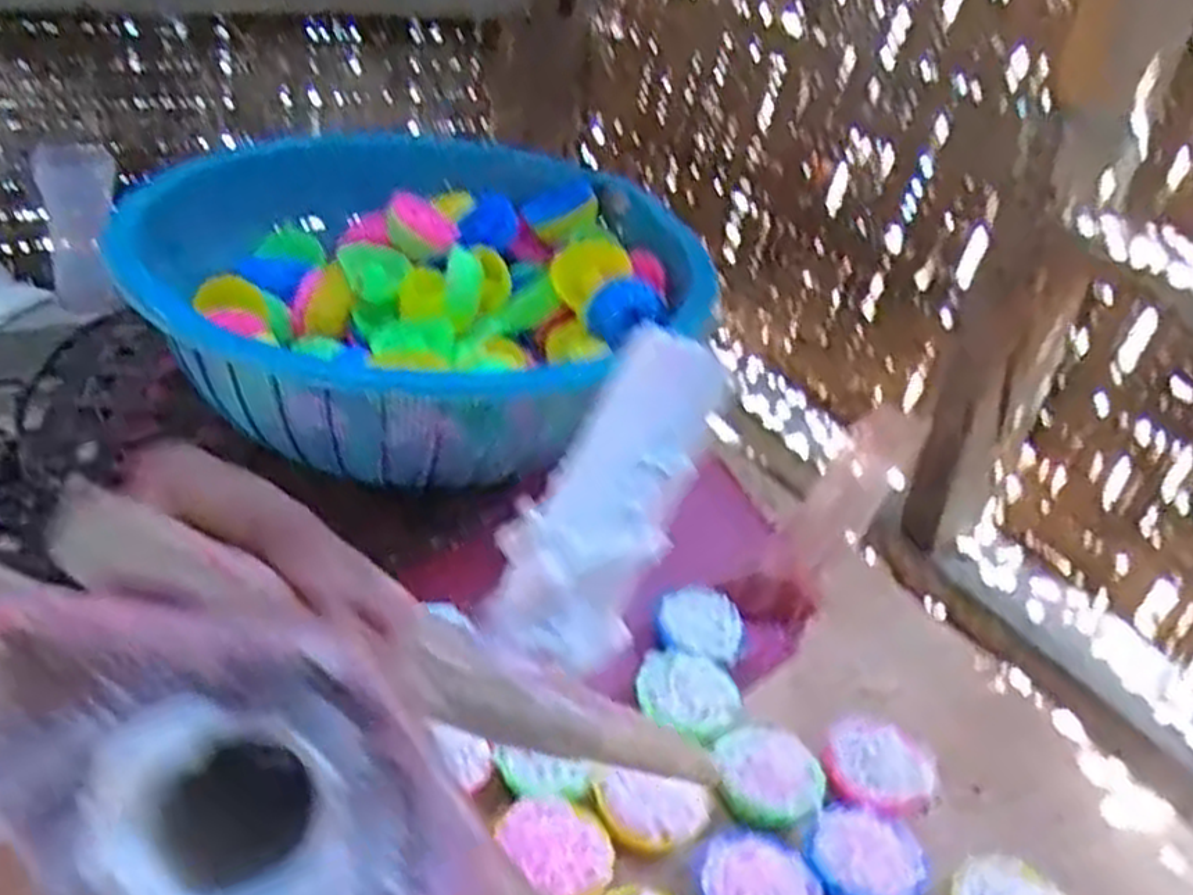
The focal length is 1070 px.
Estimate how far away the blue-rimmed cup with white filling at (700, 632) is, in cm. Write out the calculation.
Edges: (657, 608), (745, 636)
Actual size ≈ 6.1 cm
Size in pixels = √((745 − 657)² + (636 − 608)²) = 92 px
Distance from the camera = focal length × actual size / size in pixels = 1070 × 6.1 / 92 = 70.9 cm
